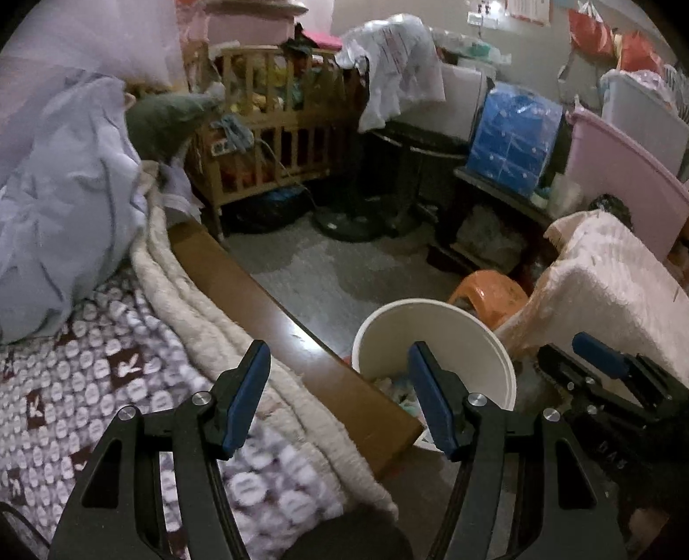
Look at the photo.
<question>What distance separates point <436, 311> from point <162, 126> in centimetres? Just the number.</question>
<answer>56</answer>
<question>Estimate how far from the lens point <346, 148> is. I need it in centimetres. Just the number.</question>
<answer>126</answer>
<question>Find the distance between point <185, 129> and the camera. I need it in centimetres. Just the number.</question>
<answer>36</answer>
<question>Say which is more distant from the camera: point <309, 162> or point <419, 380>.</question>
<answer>point <309, 162></answer>
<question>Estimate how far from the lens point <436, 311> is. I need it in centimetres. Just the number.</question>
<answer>46</answer>
